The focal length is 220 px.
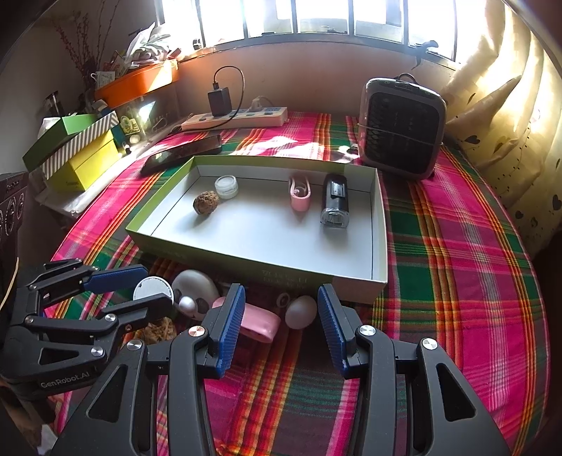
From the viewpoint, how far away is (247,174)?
10.78 inches

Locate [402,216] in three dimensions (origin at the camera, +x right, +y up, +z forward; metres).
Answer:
(0.139, 0.022, 0.218)

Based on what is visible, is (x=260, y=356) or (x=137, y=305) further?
(x=260, y=356)

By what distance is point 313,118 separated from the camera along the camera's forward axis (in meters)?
0.45

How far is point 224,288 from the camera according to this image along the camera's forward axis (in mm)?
157

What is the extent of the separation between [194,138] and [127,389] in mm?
491

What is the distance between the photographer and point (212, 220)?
231 millimetres

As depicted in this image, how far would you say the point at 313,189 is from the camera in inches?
9.88

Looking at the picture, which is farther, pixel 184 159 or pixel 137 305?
pixel 184 159

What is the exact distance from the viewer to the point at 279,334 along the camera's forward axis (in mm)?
148

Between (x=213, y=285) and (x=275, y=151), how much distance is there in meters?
0.25

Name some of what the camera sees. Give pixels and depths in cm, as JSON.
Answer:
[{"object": "small heater", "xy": [402, 128], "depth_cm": 21.5}, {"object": "white figurine", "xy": [195, 289], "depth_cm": 14.9}, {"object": "white egg", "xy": [300, 311], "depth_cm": 13.7}, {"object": "pink case", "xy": [262, 323], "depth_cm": 13.4}, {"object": "white lid", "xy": [153, 288], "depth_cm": 14.3}, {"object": "green-sided box", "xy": [381, 225], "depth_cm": 16.9}]

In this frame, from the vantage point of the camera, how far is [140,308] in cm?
11.3

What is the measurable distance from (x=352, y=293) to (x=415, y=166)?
20.5 centimetres

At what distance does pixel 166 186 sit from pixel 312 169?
17.6 centimetres

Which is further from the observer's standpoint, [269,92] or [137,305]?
[269,92]

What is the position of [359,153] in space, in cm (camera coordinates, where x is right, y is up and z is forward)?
(11.6, 11.8, 28.2)

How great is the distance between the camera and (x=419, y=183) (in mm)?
259
